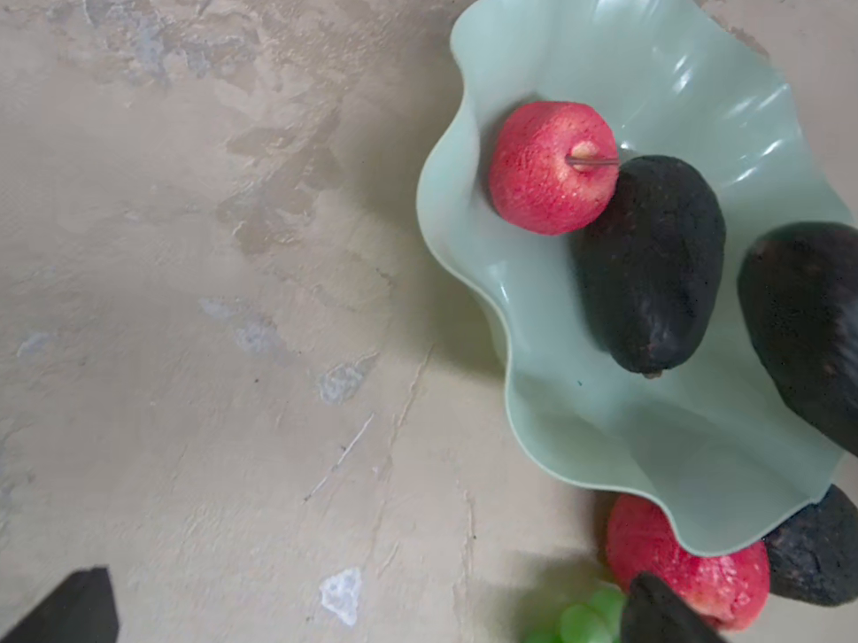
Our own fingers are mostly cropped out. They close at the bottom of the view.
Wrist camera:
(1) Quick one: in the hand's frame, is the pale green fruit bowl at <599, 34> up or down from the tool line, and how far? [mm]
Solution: For the arm to point straight at the pale green fruit bowl at <599, 34>, its up/down shift in the gripper's frame is 56 millimeters up.
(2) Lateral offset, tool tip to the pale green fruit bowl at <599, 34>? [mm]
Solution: Seen from the wrist camera, the pale green fruit bowl at <599, 34> is offset from the fingertips by 112 millimeters right.
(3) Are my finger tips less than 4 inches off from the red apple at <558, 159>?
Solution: no
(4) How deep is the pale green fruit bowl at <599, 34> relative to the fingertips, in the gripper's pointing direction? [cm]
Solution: Projected onto the approach axis, the distance from the fingertips to the pale green fruit bowl at <599, 34> comes to 23.0 centimeters.
